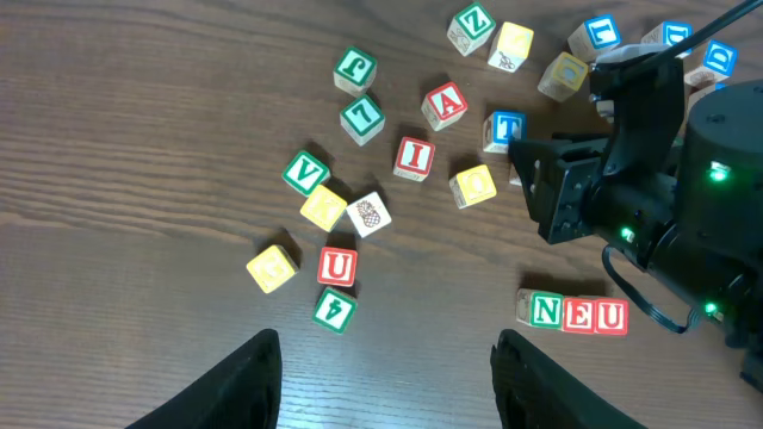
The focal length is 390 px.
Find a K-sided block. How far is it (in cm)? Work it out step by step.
Pixel: (444, 107)
Opposite edges: (426, 117), (462, 94)
Size in pixels = √((462 − 426)² + (117 − 94)²) = 43 px
Physical size ≈ 3.8 cm
Depth = focal length × physical size / size in pixels = 390 × 3.8 / 43 = 34.5 cm
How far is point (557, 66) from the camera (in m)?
0.362
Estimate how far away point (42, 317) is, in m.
0.333
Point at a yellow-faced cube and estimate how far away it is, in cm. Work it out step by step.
Pixel: (324, 206)
Opposite edges: (309, 198), (339, 218)
Size in pixels = √((339 − 309)² + (218 − 198)²) = 36 px
Physical size ≈ 3.0 cm
Depth = focal length × physical size / size in pixels = 390 × 3.0 / 36 = 32.5 cm
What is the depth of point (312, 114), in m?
0.369
